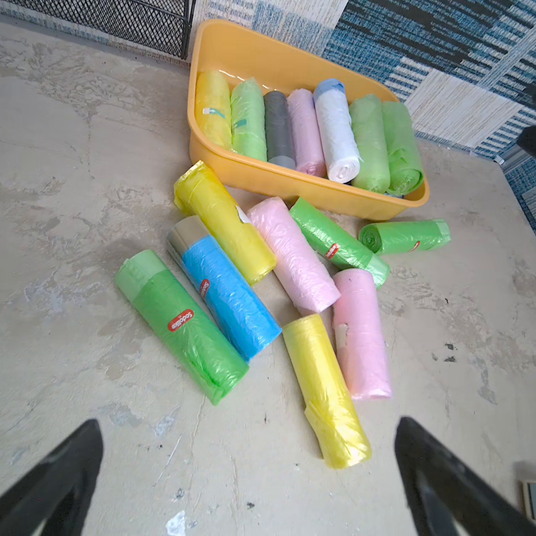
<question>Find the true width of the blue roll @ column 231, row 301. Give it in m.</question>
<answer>~0.044 m</answer>
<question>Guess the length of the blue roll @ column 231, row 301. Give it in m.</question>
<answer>~0.144 m</answer>
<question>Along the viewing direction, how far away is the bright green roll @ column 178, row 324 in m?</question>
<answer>~0.265 m</answer>
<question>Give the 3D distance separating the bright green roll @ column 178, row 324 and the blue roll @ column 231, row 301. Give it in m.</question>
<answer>~0.053 m</answer>
